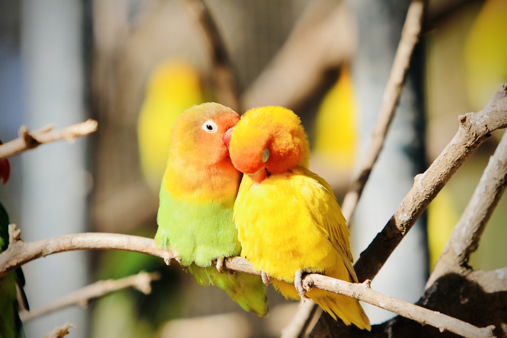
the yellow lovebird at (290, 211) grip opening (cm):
5.6
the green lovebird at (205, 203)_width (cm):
4.6
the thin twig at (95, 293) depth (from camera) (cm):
50.2
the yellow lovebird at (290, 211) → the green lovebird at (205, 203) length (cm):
5.9
